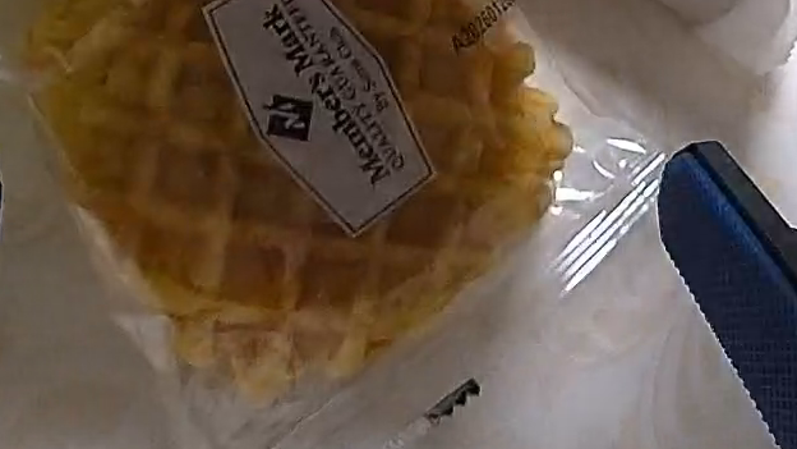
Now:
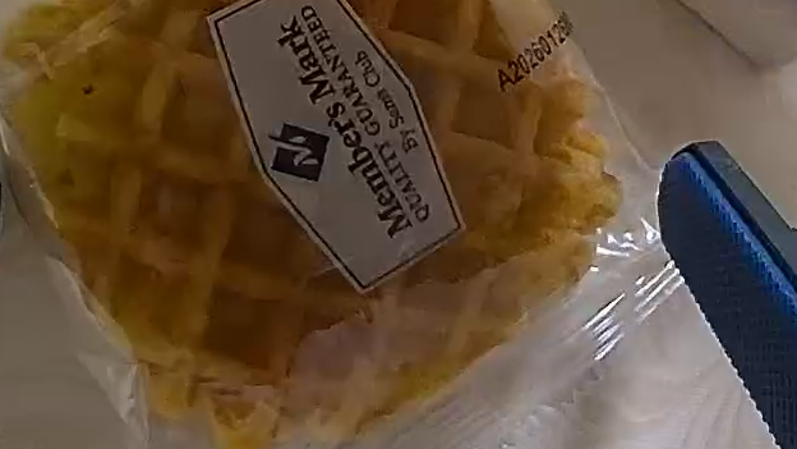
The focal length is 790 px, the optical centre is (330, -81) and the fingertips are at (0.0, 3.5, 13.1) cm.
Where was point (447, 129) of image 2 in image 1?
[413, 89]
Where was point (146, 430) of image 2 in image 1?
[177, 381]
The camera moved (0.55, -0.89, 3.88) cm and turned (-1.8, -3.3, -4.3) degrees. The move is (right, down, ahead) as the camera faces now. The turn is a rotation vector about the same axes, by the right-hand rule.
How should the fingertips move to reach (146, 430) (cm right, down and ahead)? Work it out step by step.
In image 1: (177, 381)
Lens distortion: too large to triangulate
Depth by eye ≈ 19.6 cm
Right of the camera ≈ -5.5 cm
Down from the camera ≈ 15.4 cm
From the fingertips = (right, down, depth) − fingertips = (-5.5, 15.4, 19.6) − (0.0, 3.5, 13.1) = (-5.5, 11.9, 6.5) cm
Between the fingers? no
